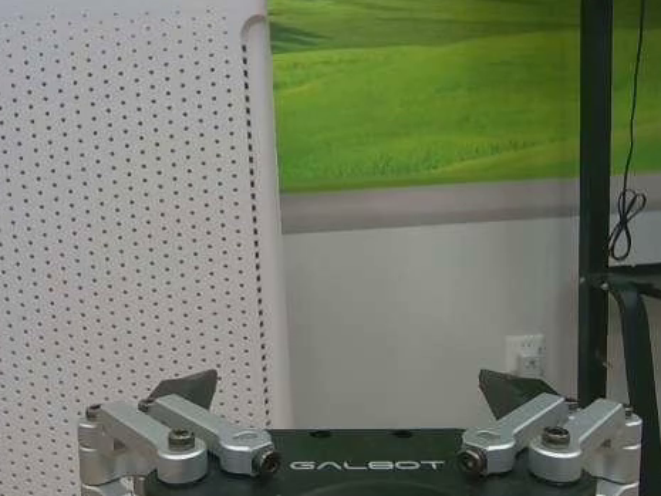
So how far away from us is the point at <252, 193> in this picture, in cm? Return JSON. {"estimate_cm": 65.9}
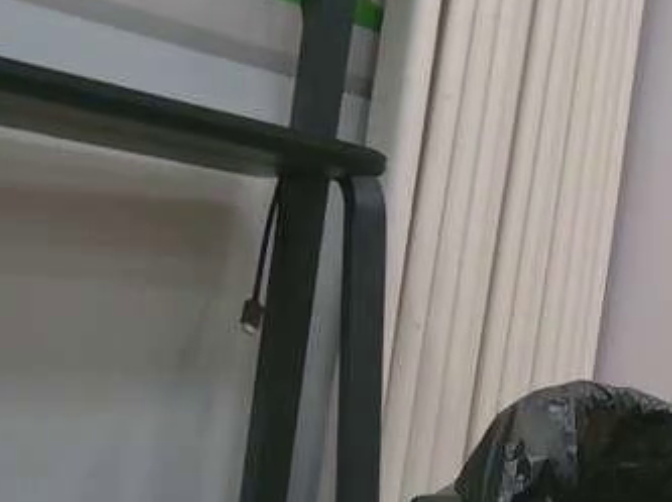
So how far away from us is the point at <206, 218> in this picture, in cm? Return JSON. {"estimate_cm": 96.6}
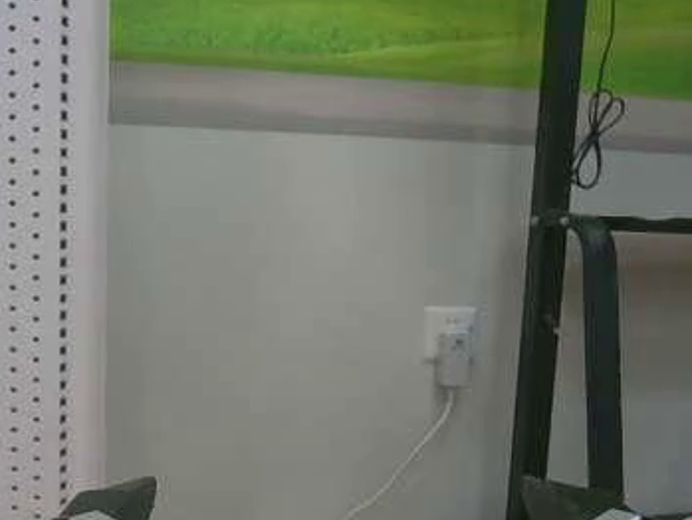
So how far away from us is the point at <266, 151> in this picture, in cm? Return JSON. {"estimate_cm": 116.3}
